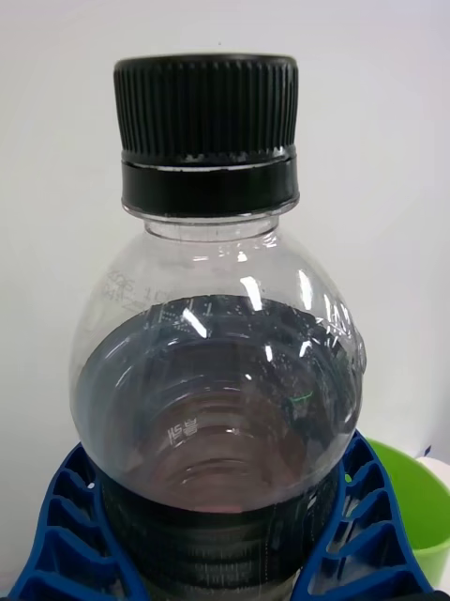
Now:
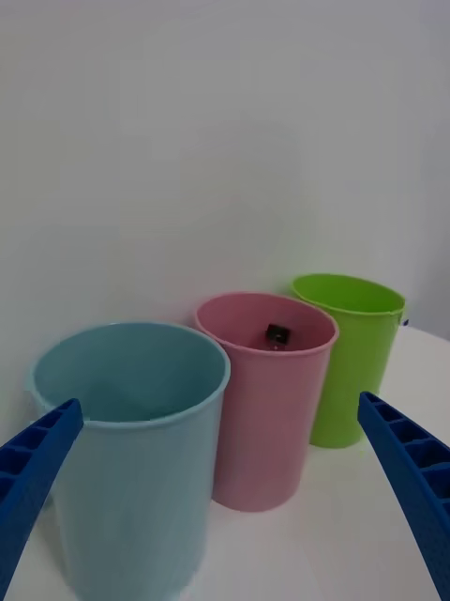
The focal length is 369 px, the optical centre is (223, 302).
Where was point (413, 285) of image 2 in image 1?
[433, 409]
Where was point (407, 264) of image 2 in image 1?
[426, 388]
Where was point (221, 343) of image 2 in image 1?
out of view
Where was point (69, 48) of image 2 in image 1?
out of view
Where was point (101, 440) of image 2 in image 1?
out of view
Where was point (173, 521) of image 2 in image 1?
out of view
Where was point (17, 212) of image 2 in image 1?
out of view
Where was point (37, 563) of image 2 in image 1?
out of view
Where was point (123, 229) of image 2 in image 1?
out of view
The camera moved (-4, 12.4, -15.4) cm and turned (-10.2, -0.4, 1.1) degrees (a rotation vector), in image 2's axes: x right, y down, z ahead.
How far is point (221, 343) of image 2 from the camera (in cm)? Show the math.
Same point in image 1: out of view, so can't triangulate
Depth ≈ 36.1 cm
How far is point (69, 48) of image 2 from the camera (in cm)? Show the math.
Same point in image 1: out of view, so can't triangulate
Depth ≈ 30.3 cm
